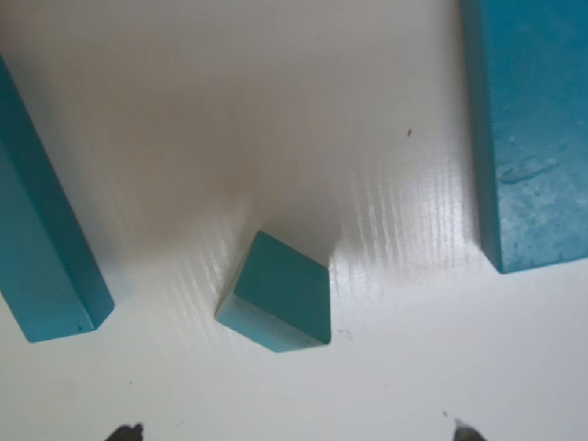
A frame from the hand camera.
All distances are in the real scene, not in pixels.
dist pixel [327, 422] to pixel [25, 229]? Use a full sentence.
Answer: The segment joining pixel [327, 422] and pixel [25, 229] has a length of 13.3 centimetres.
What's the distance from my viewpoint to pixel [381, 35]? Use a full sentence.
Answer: The scene depth at pixel [381, 35] is 11.3 centimetres.
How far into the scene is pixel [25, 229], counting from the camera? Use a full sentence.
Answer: From the lens, pixel [25, 229] is about 12.7 centimetres away.
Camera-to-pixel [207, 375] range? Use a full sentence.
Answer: Measured from the camera, pixel [207, 375] is 16.1 centimetres away.
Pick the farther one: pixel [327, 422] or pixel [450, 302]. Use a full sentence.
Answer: Of pixel [327, 422] and pixel [450, 302], the one sitting further away is pixel [327, 422].
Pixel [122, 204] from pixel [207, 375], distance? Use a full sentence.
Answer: In the real scene, pixel [122, 204] and pixel [207, 375] are separated by 7.4 centimetres, point to point.
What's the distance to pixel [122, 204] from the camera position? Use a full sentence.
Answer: The camera sees pixel [122, 204] at a depth of 13.7 centimetres.
